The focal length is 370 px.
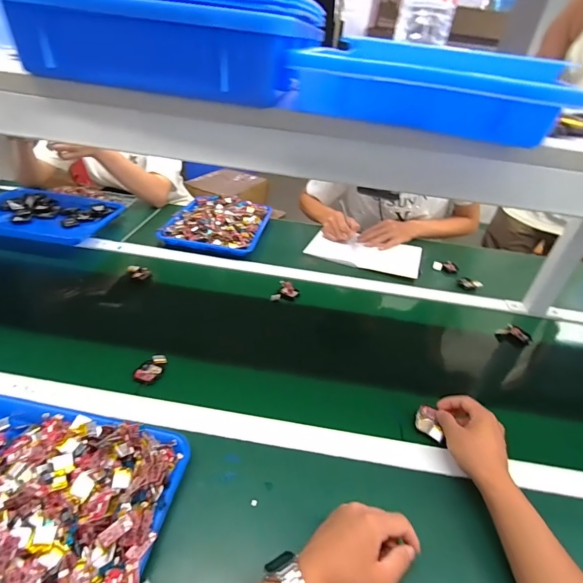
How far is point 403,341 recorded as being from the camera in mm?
825

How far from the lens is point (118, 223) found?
3.228 feet

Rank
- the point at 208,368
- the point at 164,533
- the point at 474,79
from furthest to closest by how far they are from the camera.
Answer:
1. the point at 208,368
2. the point at 164,533
3. the point at 474,79

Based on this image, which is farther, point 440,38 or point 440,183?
point 440,38

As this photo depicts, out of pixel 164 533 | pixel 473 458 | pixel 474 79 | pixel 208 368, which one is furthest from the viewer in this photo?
pixel 208 368

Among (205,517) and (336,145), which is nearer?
(336,145)

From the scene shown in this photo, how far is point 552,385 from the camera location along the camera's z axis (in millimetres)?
1167

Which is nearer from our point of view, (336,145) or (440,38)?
(336,145)

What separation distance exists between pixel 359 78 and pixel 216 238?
0.677 metres

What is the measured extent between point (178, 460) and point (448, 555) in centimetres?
32.2

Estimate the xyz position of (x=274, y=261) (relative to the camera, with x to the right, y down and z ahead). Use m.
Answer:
(-0.042, -0.072, 0.910)

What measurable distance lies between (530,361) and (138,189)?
1.308 metres

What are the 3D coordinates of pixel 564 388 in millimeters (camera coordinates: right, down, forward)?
(819, 290, 1131)

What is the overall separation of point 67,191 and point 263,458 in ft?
3.068

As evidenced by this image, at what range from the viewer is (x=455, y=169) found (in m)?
0.338

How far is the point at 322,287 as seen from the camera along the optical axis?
82.9 centimetres

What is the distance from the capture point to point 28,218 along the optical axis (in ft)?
2.945

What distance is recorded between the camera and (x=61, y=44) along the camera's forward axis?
29.6cm

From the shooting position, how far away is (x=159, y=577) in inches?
14.90

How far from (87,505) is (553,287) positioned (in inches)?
36.19

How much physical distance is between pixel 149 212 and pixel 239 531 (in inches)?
35.67

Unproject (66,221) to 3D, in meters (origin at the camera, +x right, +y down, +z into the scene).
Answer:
(-0.548, -0.170, 0.895)

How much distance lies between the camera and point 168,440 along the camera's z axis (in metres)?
0.476
